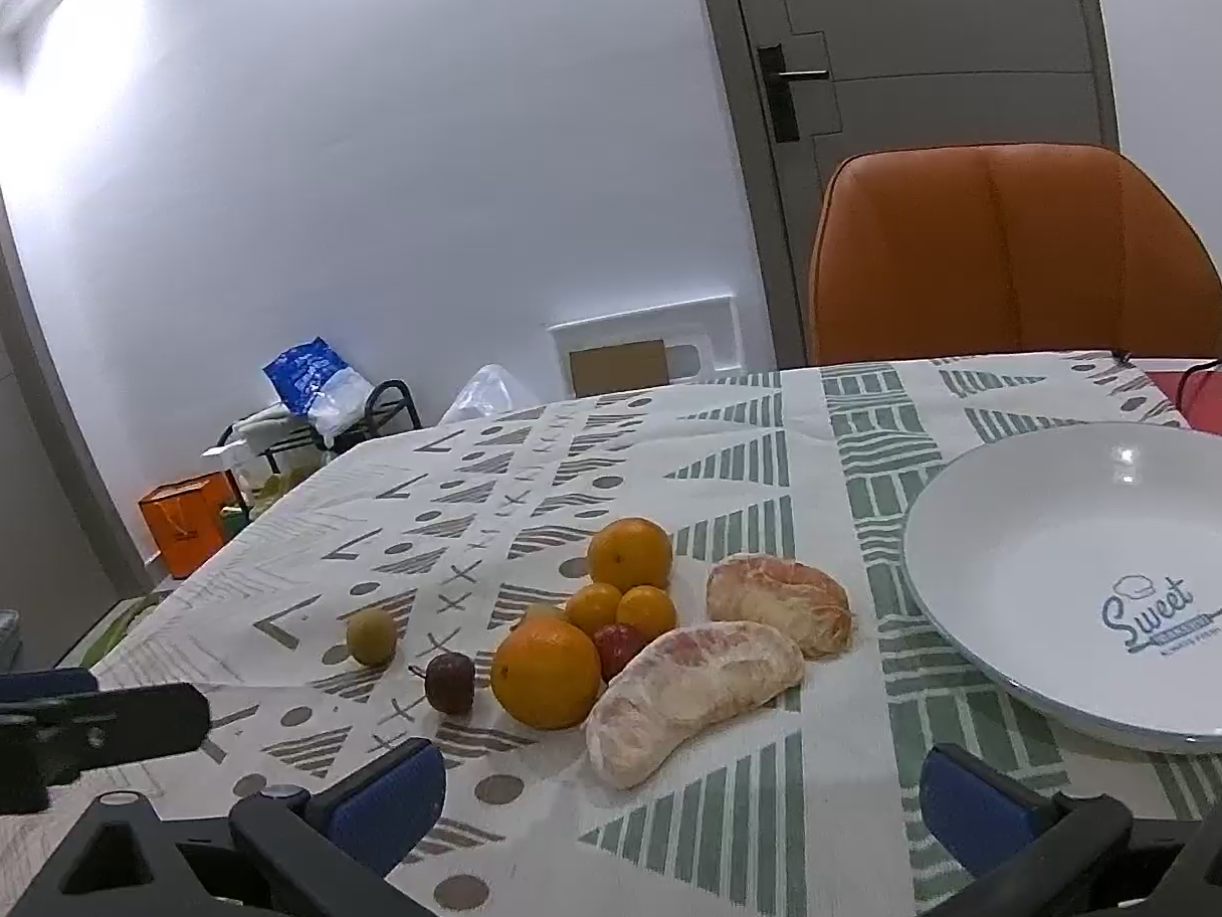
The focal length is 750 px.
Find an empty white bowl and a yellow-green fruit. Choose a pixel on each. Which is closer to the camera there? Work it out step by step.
Empty white bowl: pixel (1152, 596), depth ≈ 25.7 cm
Yellow-green fruit: pixel (370, 635), depth ≈ 33.5 cm
Depths: 25.7 < 33.5
Answer: empty white bowl
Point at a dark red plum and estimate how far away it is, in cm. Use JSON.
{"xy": [449, 684], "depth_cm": 29.2}
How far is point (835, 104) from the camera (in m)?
1.391
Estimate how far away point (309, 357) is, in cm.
182.1
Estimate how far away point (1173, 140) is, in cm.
103.0
